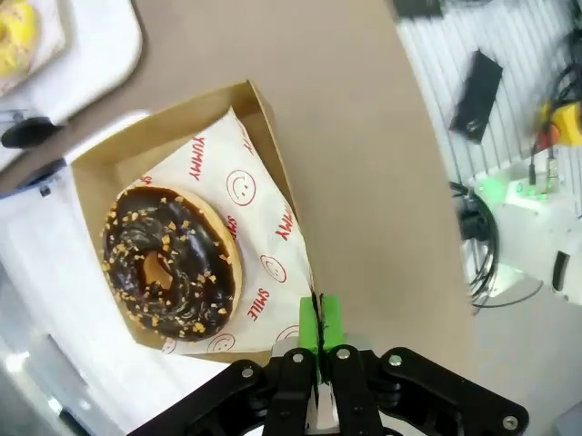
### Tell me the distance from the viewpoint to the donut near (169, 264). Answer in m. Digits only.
0.154

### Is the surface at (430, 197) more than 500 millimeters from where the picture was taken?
no

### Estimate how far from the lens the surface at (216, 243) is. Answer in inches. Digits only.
5.9

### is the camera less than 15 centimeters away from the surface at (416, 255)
no

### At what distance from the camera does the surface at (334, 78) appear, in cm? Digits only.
30.3

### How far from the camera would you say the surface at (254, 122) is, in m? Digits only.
0.169

